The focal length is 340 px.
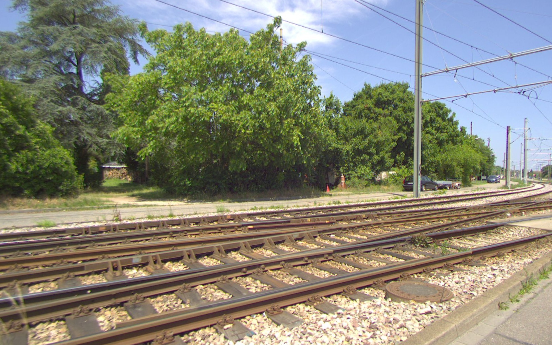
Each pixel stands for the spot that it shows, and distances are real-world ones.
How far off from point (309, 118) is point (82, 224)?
1335cm

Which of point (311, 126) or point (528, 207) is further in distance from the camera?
point (311, 126)

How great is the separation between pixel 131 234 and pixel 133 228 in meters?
1.59

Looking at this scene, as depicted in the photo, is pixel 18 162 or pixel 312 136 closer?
pixel 18 162

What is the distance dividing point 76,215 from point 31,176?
373 cm

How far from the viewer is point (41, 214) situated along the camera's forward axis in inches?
514

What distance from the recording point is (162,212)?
1320cm

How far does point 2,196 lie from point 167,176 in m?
9.53

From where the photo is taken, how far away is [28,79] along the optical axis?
79.3ft

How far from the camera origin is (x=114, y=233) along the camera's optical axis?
7713 mm

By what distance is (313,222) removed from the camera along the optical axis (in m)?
9.74

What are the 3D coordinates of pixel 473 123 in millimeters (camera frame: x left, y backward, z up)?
(-32994, -55956, 7921)

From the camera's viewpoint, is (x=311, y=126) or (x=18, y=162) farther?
(x=311, y=126)

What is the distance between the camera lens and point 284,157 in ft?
66.6

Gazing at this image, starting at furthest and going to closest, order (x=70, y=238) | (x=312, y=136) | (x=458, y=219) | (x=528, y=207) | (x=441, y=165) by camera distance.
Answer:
(x=441, y=165)
(x=312, y=136)
(x=528, y=207)
(x=458, y=219)
(x=70, y=238)

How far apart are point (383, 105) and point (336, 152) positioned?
16690 millimetres

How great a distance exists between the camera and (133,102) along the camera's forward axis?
67.7ft

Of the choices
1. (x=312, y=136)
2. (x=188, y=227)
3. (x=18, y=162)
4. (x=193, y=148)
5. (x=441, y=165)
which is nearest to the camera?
(x=188, y=227)

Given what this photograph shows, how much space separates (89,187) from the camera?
2949cm

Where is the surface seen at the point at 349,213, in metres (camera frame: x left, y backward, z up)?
(-2.72, -12.48, -1.45)

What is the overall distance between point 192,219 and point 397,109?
35.8 metres

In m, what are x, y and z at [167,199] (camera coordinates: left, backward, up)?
(6.48, -20.87, -1.54)

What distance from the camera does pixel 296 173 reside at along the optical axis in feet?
76.8
